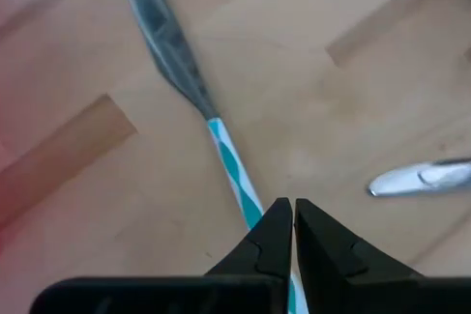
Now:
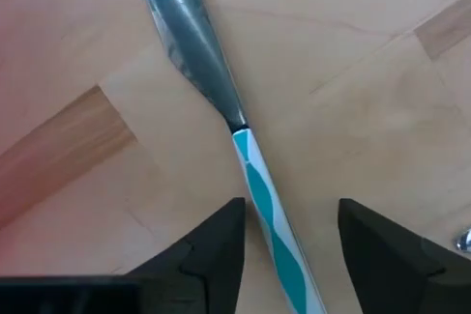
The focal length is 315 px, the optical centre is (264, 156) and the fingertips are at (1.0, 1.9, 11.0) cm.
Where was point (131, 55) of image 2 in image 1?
[131, 71]
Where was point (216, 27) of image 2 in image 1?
[192, 49]
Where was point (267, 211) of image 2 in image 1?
[235, 174]
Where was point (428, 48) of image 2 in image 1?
[336, 59]
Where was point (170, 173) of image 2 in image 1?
[163, 155]
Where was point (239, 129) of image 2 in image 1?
[211, 118]
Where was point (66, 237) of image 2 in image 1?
[82, 211]
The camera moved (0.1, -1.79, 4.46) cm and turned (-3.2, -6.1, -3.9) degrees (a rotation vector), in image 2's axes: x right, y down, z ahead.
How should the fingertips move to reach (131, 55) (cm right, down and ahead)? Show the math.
In image 1: (131, 71)
Lens distortion: small
Without the rotation = (131, 71) rotated by (3.2, 6.1, 3.9) degrees = (173, 48)
Disparity in x = 173 − 131 = 42 px
Pixels from centre = 173 − 264 = -91 px
Depth = (focal length × move right − pixels from centre × move ahead) / disparity = (315 × 0.1 − (-91) × 4.46) / 42 = (31.5 − (-405.86)) / 42 = 437.36 / 42 = 10.4 cm
Right of the camera = (x − centre x) × depth / focal length = (131 − 264) × 10.4 / 315 = -4.4 cm
Down from the camera = (y − centre y) × depth / focal length = (55 − 156) × 10.4 / 315 = -3.3 cm
Offset = (right, down, depth) − fingertips = (-4.4, -3.3, 10.4) − (1.0, 1.9, 11.0) = (-5.4, -5.2, -0.6) cm
Between the fingers? no
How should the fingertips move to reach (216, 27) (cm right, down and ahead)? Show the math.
In image 1: (192, 49)
Lens distortion: small
Without the rotation = (192, 49) rotated by (3.2, 6.1, 3.9) degrees = (233, 27)
Disparity in x = 233 − 216 = 17 px
Pixels from centre = 233 − 264 = -31 px
Depth = (focal length × move right − pixels from centre × move ahead) / disparity = (315 × 0.1 − (-31) × 4.46) / 17 = (31.5 − (-138.26)) / 17 = 169.76 / 17 = 10.0 cm
Right of the camera = (x − centre x) × depth / focal length = (216 − 264) × 10.0 / 315 = -1.5 cm
Down from the camera = (y − centre y) × depth / focal length = (27 − 156) × 10.0 / 315 = -4.1 cm
Offset = (right, down, depth) − fingertips = (-1.5, -4.1, 10.0) − (1.0, 1.9, 11.0) = (-2.5, -6.0, -1.0) cm
Between the fingers? no
